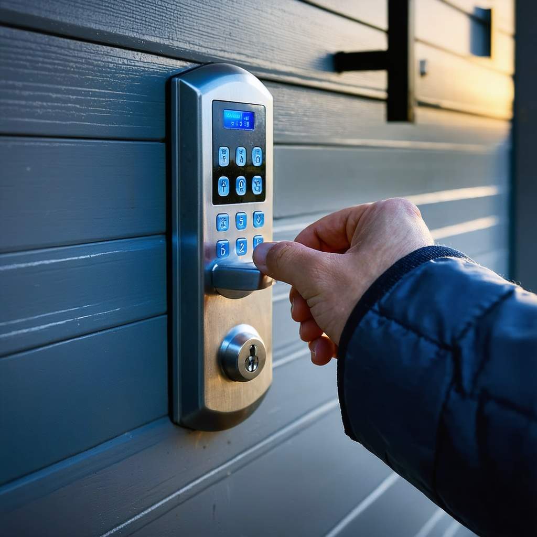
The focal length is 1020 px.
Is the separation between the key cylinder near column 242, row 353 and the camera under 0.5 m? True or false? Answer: False.
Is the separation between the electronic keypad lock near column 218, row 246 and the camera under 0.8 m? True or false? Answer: True.
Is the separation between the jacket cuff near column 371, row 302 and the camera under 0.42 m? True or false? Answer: False.
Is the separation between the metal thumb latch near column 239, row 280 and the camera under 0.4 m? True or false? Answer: False.
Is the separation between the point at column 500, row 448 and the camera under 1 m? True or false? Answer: True.
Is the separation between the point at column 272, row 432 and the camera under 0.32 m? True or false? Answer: False.
